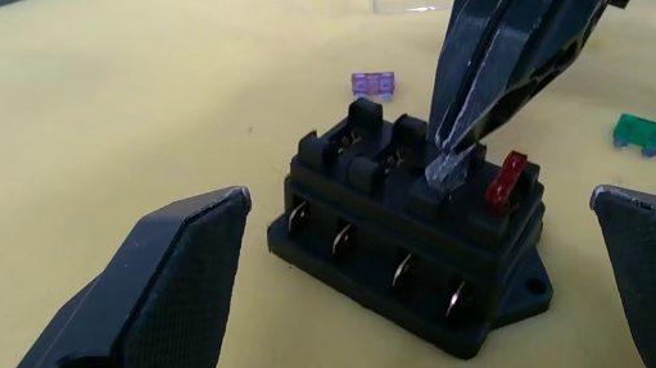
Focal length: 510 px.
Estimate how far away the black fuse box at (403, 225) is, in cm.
13.6
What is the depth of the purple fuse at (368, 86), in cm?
23.1
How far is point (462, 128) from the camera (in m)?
0.119
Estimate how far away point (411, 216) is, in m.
0.122
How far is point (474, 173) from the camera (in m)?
0.131
